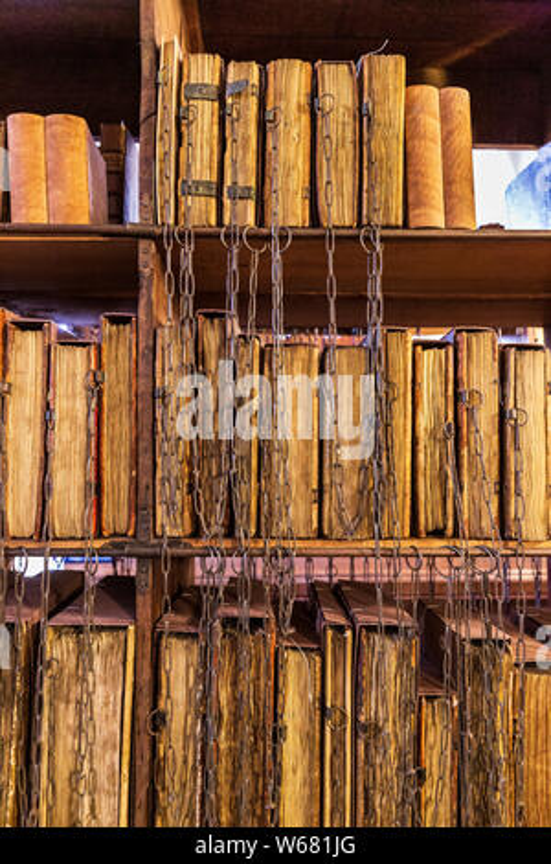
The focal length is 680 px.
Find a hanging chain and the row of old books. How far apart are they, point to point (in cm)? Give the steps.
Hanging chain: at (87, 649), depth ≈ 113.2 cm
Row of old books: at (307, 144), depth ≈ 119.7 cm
Difference in the image plane ≈ 93.7 cm
Depth difference = 119.7 - 113.2 = 6.5 cm
Distance = √(difference in the image plane² + depth difference²) = √(93.7² + 6.5²) = 93.9 cm
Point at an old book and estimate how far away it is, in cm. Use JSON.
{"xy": [100, 717], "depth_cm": 114.5}
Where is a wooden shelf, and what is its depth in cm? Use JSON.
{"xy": [259, 548], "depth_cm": 115.4}
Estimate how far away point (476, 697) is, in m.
1.17
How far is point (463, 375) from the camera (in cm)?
119.6
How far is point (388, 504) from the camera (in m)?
1.19
